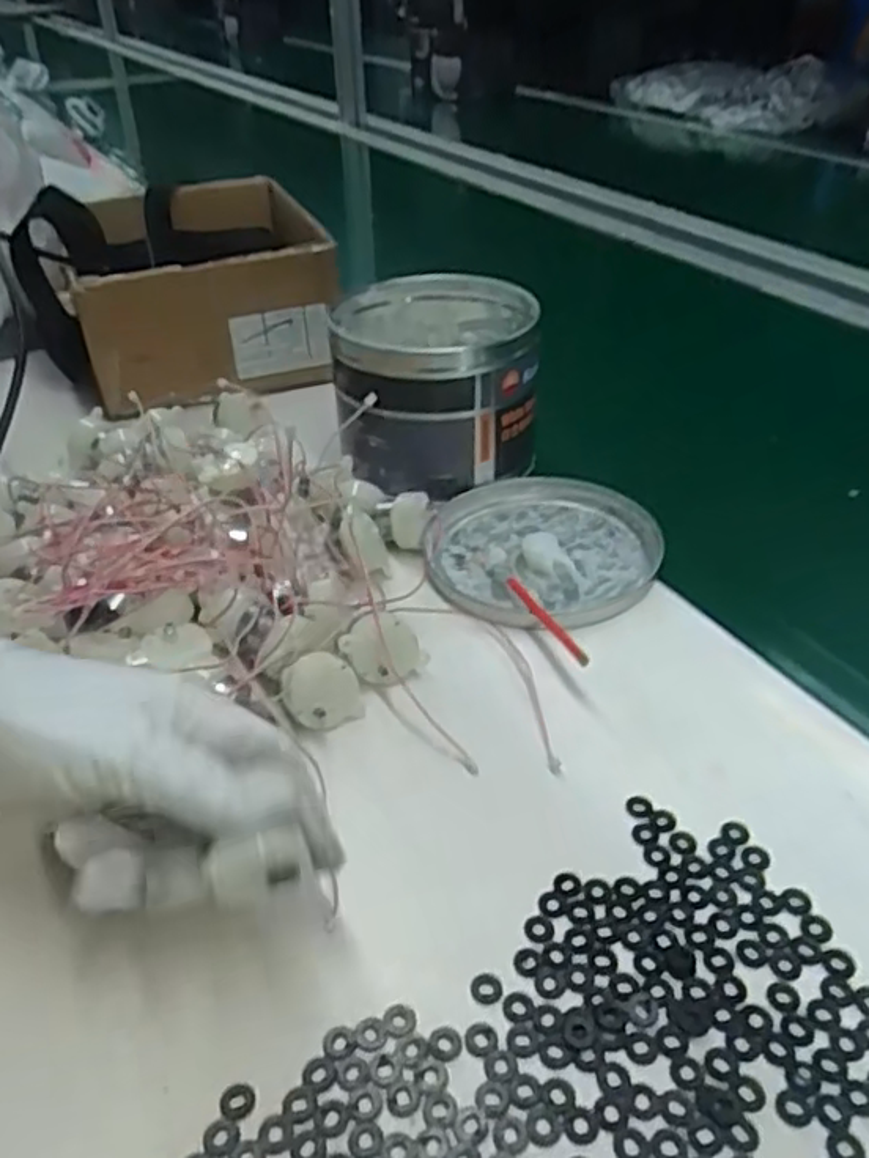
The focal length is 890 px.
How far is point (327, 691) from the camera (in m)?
0.386
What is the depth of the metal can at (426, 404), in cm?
56.7
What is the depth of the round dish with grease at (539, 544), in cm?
50.4
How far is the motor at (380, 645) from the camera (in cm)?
41.7
